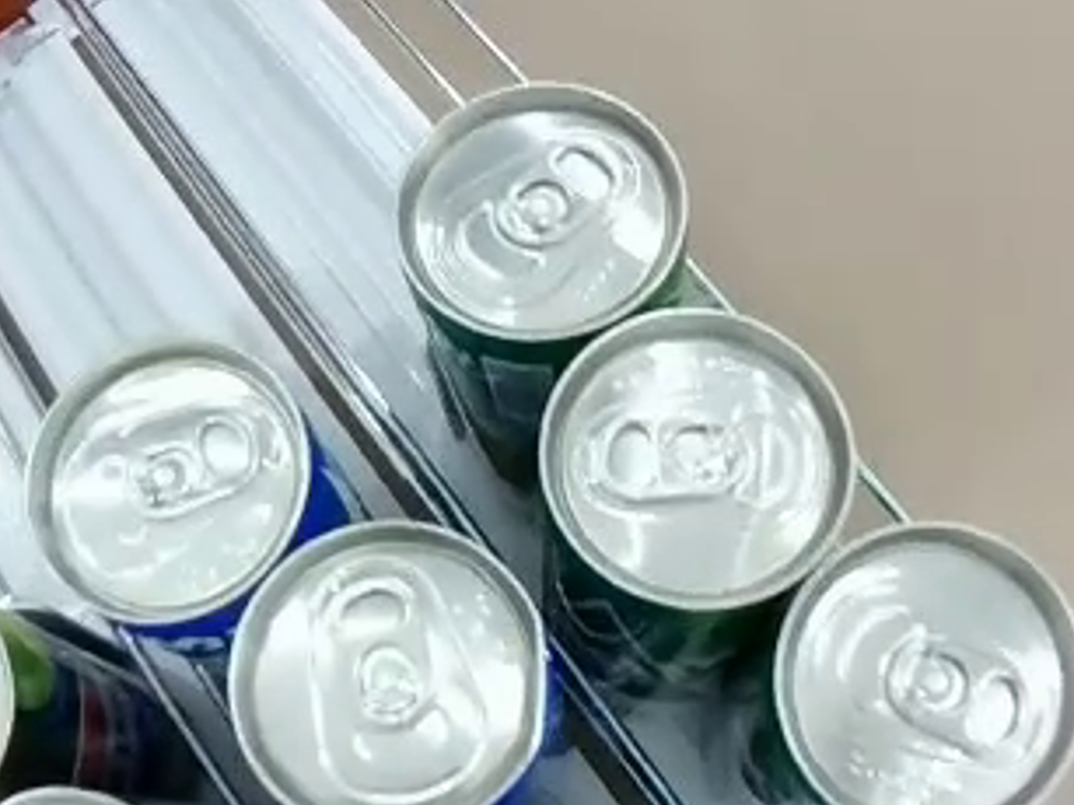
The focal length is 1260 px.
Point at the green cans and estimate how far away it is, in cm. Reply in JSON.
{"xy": [683, 449], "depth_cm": 20.2}
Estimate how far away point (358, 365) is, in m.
0.358
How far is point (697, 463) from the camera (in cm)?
20.2
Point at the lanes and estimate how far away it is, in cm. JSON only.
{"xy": [57, 159], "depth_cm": 38.5}
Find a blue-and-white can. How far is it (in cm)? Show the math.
Pixel: (393, 684)
Opposite edges: (229, 680), (547, 680)
Size in pixels = 547 - 229 = 318 px
Real size ≈ 5.1 cm
Depth = focal length · real size / size in pixels = 1260 · 5.1 / 318 = 20.2 cm
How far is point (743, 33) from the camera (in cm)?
38.1
